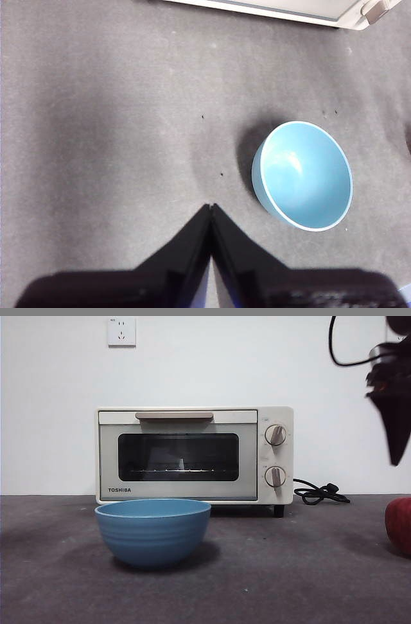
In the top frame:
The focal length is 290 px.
**Question:** Distance from the jaw tips to the bowl seen at 303,175 along the approach axis? (Unit: centimeters) Digits only.
**Answer:** 23.0

**Question:** Tell me the sideways offset of the bowl seen at 303,175 relative to the end effector. (Unit: centimeters) Digits only. Use signs: + is right.
**Answer:** +11.6

